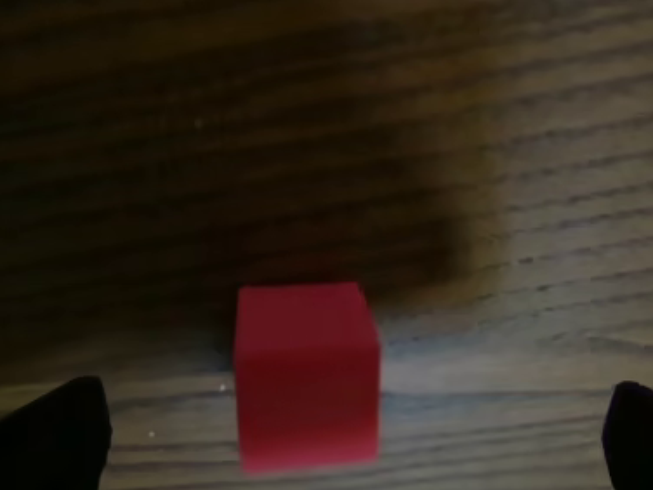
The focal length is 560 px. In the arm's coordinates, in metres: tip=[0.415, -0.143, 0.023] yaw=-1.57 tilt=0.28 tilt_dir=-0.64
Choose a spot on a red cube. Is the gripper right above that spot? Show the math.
Red cube: pixel (310, 344)
Going straight down, the gripper lands at: (350, 407)
Error right in the image ≈ -0.007 m
Error up in the image ≈ 0.011 m
Image right, in the arm's axes = (cos(yaw), sin(yaw)) = (cos(-1.57), sin(-1.57)) = (0.001, -1.000)
Image up, in the arm's axes = (-sin(yaw), cos(yaw)) = (1.000, 0.001)
Move = error right × image right + error up × image up = -0.007 × (0.001, -1.000) + 0.011 × (1.000, 0.001) = (0.011, 0.007) m
Target = tip + move = (0.415, -0.143) + (0.011, 0.007) = (0.426, -0.136) m
Distance to move = √(0.011² + 0.007²) = 0.013 m
Lined up (within 0.02 m)? 0.013 < 0.02, so yes
